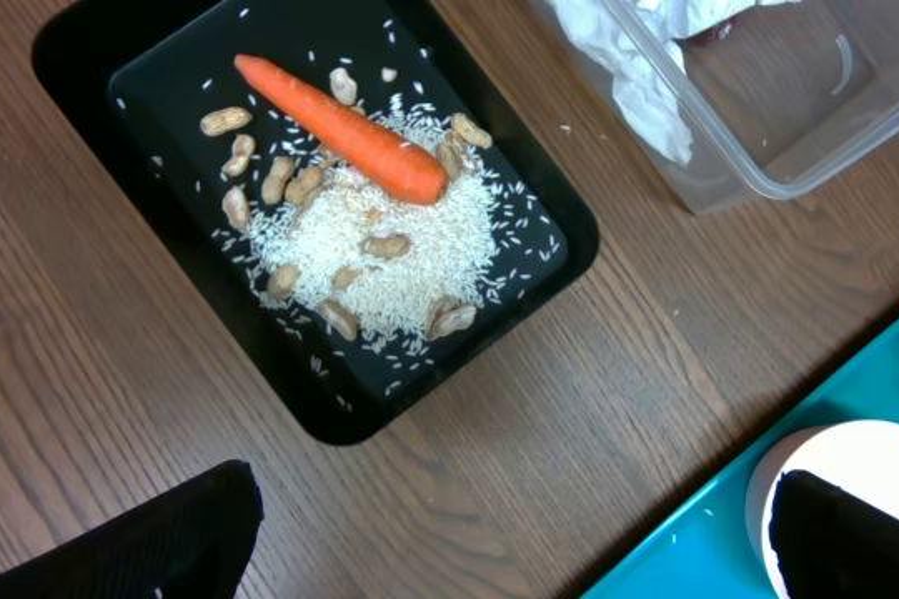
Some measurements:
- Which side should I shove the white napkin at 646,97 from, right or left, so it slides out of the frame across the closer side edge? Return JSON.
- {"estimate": "left"}
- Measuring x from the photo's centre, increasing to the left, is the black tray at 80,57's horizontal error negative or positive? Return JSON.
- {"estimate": "positive"}
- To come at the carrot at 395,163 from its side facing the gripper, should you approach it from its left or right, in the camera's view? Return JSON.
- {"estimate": "right"}
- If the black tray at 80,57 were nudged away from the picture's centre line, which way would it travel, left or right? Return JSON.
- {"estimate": "left"}
